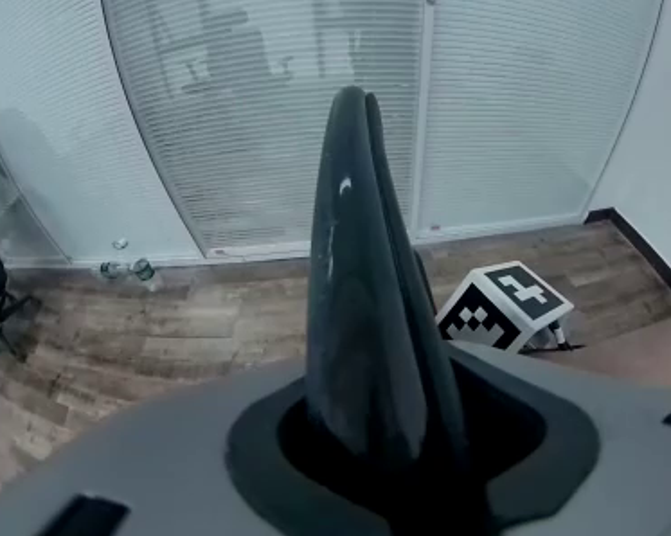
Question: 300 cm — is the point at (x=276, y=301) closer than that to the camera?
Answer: Yep

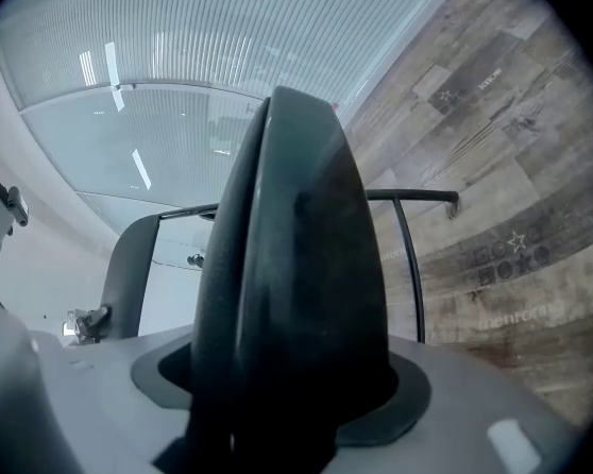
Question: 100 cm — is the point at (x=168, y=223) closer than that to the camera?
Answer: Nope

